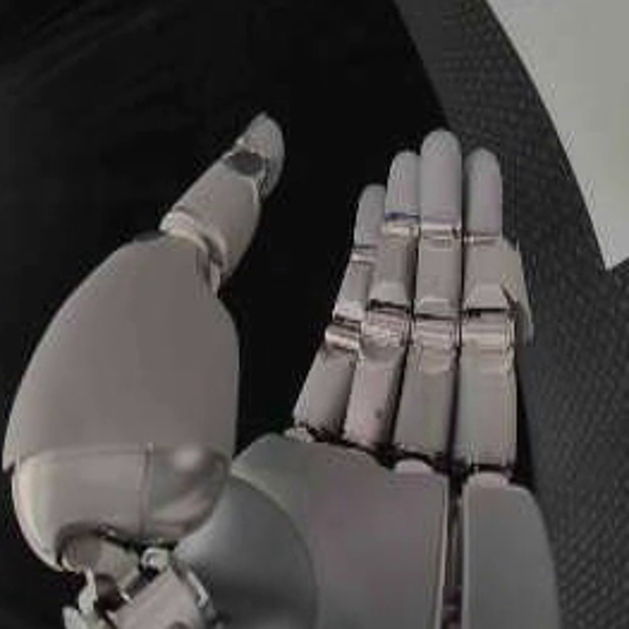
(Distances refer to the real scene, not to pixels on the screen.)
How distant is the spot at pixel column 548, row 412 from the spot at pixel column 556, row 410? 1.1 centimeters
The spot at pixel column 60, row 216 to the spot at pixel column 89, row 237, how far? 11.2 centimeters
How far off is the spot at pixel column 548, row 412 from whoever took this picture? 24.1 centimeters
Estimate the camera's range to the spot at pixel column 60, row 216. 59.1 centimeters
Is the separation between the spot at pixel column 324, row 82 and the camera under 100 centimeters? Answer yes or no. yes
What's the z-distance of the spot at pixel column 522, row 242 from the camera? 23.6 centimeters
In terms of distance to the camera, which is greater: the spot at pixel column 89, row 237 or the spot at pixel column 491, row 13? the spot at pixel column 89, row 237
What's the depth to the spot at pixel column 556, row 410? 23.0 centimeters
